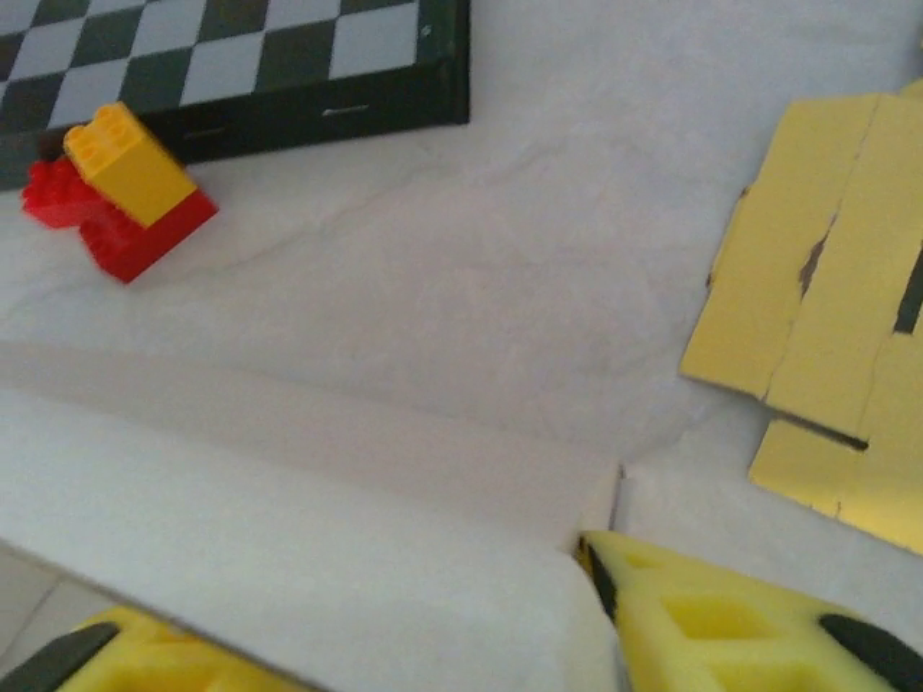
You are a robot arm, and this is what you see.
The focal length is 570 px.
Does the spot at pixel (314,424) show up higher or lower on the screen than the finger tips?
Higher

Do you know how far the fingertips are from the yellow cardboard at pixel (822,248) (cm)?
Approximately 18.7cm

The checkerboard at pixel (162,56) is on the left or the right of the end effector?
Left

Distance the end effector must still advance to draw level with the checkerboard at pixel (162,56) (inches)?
Approximately 10.3in

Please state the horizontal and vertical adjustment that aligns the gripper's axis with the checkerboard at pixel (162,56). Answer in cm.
15.6cm left; 8.0cm up

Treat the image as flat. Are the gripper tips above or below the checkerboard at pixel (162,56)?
Below

